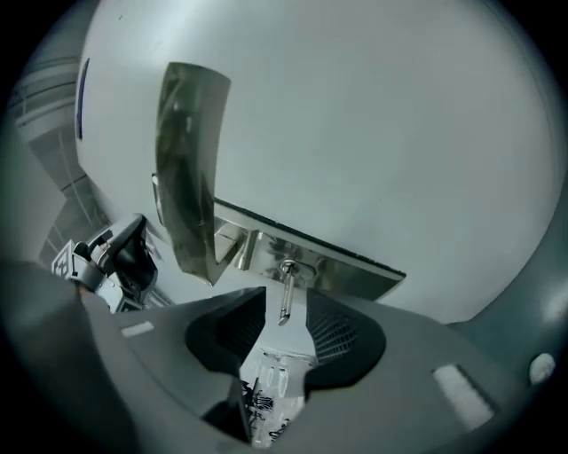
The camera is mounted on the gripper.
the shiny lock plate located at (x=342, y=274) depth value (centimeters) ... 13.9
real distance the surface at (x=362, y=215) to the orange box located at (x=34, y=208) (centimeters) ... not in view
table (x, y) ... not visible
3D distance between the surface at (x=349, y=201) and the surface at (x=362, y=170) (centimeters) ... 2.6
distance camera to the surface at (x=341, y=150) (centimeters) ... 8.6
